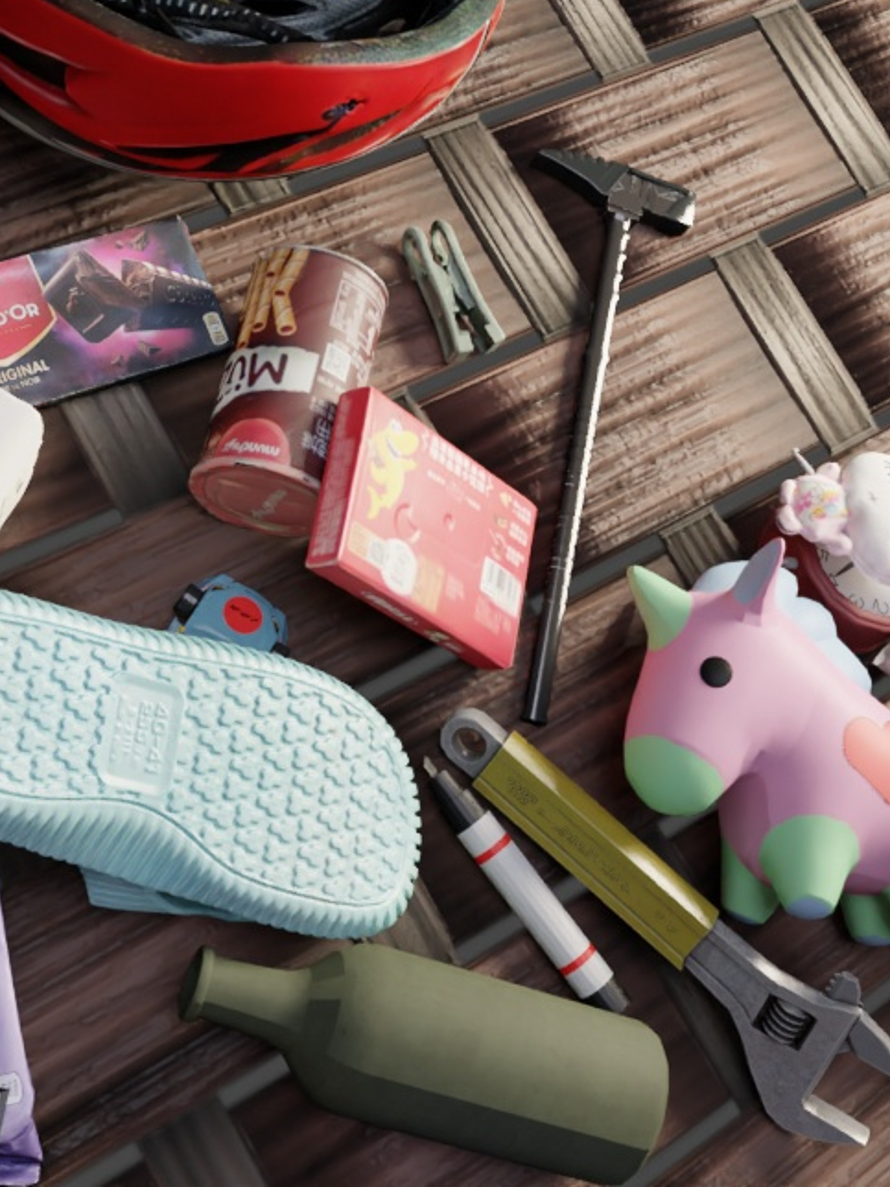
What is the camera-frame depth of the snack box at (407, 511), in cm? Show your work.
Edge pixels: (348, 391), (512, 666)
Actual size parallel to the image plane ≈ 14.9 cm
Apparent size = √((512 - 348)² + (666 - 391)²) = 320 px
Focal length ≈ 1690 px
Distance from the camera = focal length · actual size / apparent size = 1690 · 14.9 / 320 = 78.7 cm
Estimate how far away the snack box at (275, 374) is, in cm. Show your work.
Edge pixels: (334, 252), (248, 528)
Actual size parallel to the image plane ≈ 13.7 cm
Apparent size = √((334 - 248)² + (528 - 252)²) = 289 px
Distance from the camera = focal length · actual size / apparent size = 1690 · 13.7 / 289 = 80.1 cm
